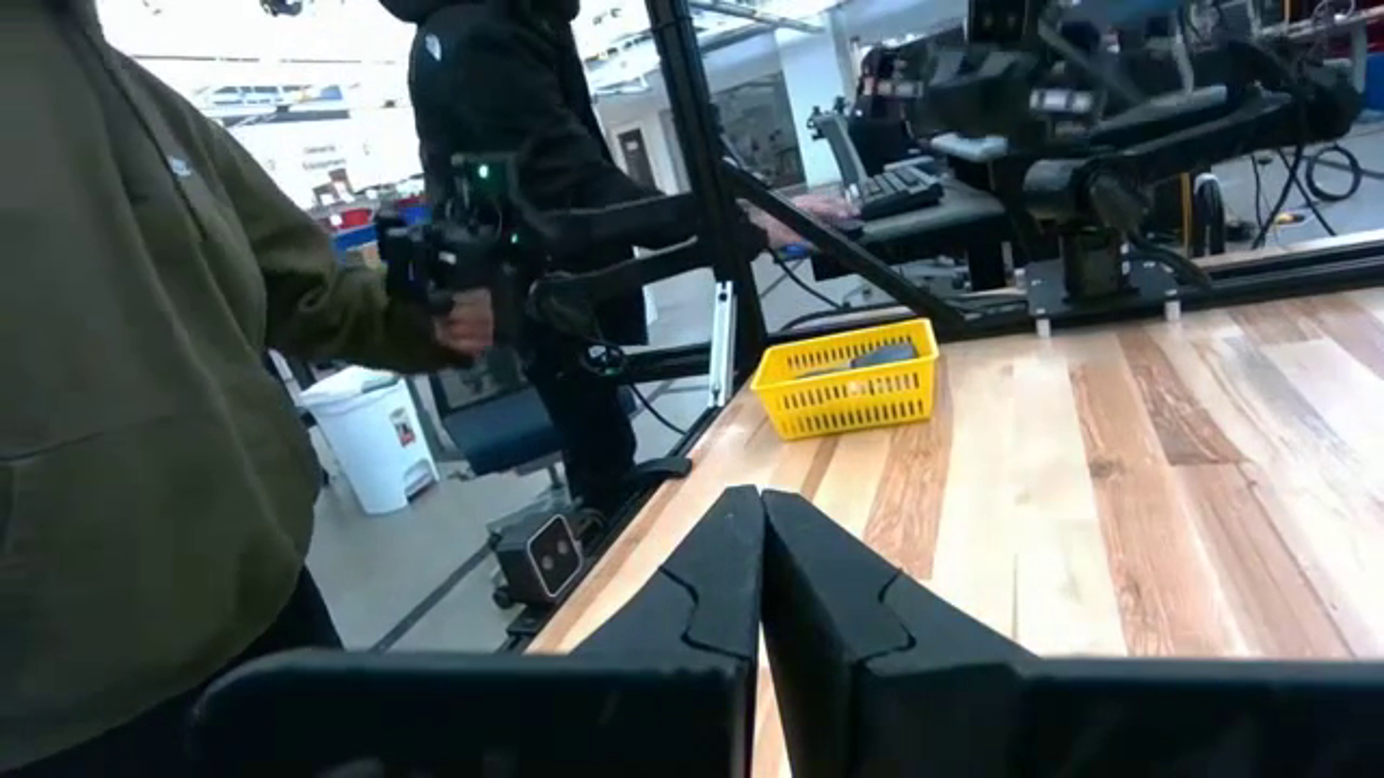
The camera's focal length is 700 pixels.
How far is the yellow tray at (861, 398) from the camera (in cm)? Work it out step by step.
Physical size ≈ 14.6 cm
Opposite edges: (759, 397), (934, 367)
Size in the image = √((934 − 759)² + (397 − 367)²) = 178 px
Distance from the camera = focal length × physical size / size in the image = 700 × 14.6 / 178 = 57.4 cm
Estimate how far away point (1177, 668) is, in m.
0.035
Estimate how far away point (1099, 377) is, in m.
0.566
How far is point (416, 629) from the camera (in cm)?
220.1
